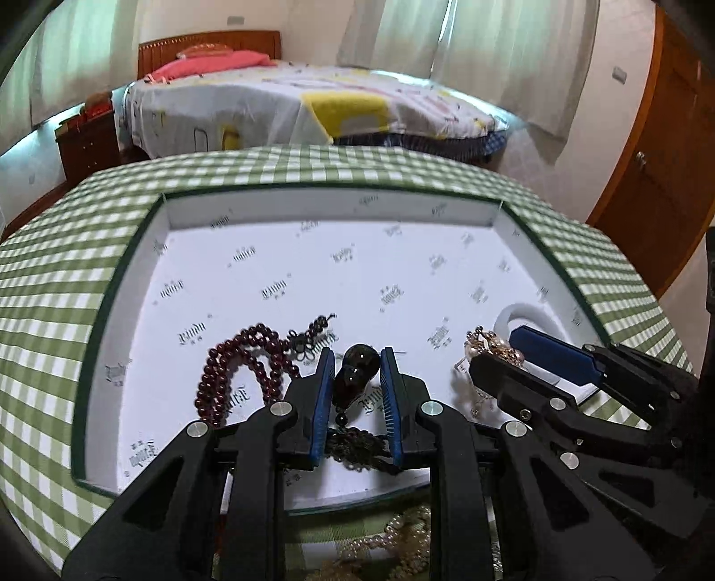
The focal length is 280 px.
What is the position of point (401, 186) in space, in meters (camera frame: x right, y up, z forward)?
(0.039, 0.090, 0.231)

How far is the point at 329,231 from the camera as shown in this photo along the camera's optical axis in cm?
22.1

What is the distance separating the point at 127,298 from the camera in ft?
0.41

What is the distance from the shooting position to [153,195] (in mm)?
231

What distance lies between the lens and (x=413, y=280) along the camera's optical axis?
19.9cm

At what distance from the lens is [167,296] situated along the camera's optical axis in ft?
0.50

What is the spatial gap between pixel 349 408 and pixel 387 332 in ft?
0.18

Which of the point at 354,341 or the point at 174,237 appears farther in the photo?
the point at 174,237

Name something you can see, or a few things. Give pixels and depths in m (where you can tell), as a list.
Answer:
- red bead strand (236, 366)
- tray (141, 279): 0.144 m
- table (40, 286)

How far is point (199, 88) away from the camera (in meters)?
0.51

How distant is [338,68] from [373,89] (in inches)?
52.51

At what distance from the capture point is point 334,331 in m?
0.16

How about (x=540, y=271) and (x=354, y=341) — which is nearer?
(x=354, y=341)

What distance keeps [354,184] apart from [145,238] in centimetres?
17.1

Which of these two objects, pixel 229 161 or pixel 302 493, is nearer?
pixel 302 493

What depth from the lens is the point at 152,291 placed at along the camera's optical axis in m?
0.15

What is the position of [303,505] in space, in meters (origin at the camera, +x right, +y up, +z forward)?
(-0.024, -0.095, 0.091)

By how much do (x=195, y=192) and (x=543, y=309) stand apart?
312mm
